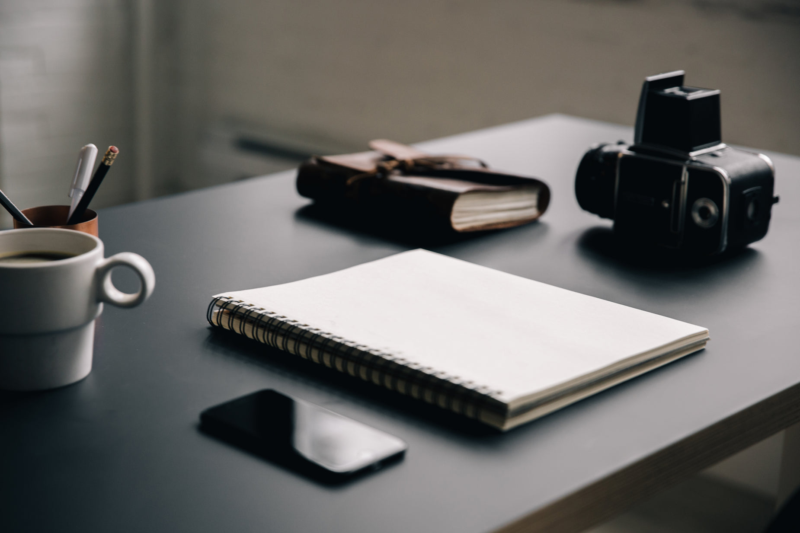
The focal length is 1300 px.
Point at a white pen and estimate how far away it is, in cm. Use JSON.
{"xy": [81, 174], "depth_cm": 94.2}
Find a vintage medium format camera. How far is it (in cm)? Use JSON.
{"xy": [679, 176], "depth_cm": 108.1}
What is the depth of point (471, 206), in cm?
113.3
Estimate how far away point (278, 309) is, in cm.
88.1
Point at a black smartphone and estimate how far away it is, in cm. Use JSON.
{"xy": [301, 435], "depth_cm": 76.5}
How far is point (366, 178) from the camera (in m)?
1.18
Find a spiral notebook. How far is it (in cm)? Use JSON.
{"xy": [459, 333], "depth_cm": 86.0}
